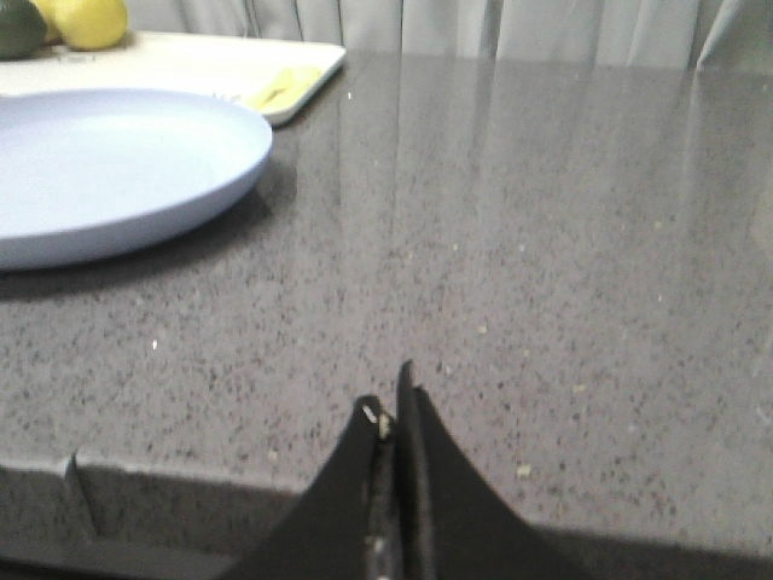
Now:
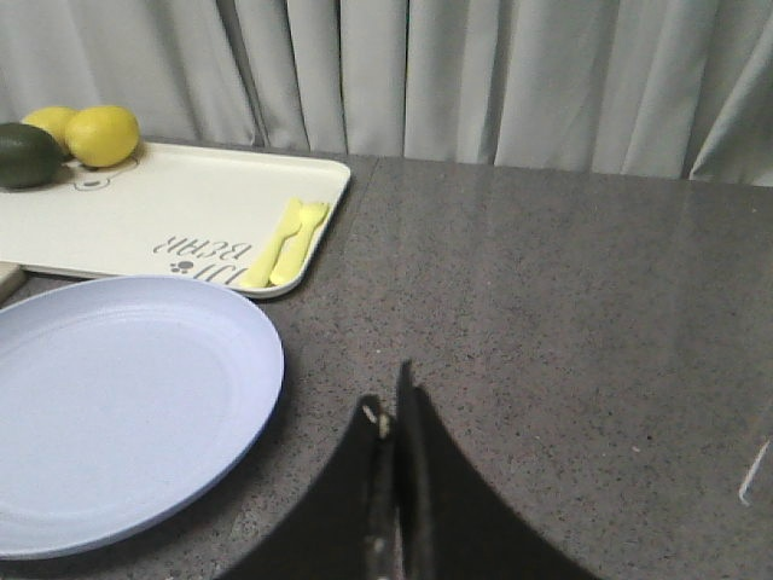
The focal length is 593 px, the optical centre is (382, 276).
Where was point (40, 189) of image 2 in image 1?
[22, 60]
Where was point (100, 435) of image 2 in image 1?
[66, 206]
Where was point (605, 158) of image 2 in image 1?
[609, 52]
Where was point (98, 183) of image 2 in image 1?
[83, 58]
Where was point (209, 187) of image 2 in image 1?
[198, 62]
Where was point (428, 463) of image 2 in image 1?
on the gripper
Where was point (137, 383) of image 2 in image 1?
[110, 174]
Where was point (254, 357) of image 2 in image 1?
[238, 150]
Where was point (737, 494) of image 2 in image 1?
out of view
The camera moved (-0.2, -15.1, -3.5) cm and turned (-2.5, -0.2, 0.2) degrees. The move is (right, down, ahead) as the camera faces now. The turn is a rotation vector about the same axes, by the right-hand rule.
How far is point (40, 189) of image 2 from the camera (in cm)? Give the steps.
In image 1: (22, 60)
Lens distortion: small
Corrected for the turn = (22, 60) rotated by (2.5, 0.2, -0.2) degrees = (18, 32)
Shift in y = 32 - 189 = -157 px
Pixels from centre = 32 - 276 = -244 px
Depth = (focal length * move down - pixels from centre * move ahead) / shift = (593 * (-15.1) - (-244) * (-3.5)) / (-157) = (-8954.3 - 854) / (-157) = -9808.3 / (-157) = 62.5 cm
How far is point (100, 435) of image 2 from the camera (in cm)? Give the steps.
In image 1: (66, 206)
Lens distortion: small
Corrected for the turn = (66, 206) rotated by (2.5, 0.2, -0.2) degrees = (66, 181)
Shift in y = 181 - 435 = -254 px
Pixels from centre = 181 - 276 = -95 px
Depth = (focal length * move down - pixels from centre * move ahead) / shift = (593 * (-15.1) - (-95) * (-3.5)) / (-254) = (-8954.3 - 332.5) / (-254) = -9286.8 / (-254) = 36.6 cm
